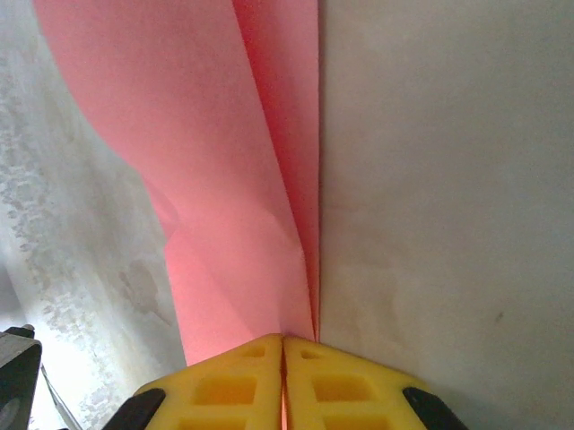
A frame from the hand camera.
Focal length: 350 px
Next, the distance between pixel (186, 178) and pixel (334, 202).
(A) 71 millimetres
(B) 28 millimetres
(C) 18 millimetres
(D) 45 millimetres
D
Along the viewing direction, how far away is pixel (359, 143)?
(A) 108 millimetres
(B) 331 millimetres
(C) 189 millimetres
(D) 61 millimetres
D
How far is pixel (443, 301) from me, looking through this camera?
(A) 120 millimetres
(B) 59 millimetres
B
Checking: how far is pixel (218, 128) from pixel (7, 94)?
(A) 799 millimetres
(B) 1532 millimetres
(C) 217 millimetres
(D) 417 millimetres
C
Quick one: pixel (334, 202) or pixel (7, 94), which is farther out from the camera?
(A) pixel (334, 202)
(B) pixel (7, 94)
B
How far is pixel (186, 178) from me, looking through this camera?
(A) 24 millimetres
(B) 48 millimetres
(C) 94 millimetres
C
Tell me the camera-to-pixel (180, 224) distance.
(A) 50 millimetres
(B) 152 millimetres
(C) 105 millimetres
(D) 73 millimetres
C
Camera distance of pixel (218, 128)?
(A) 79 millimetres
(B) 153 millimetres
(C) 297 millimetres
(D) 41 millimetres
A
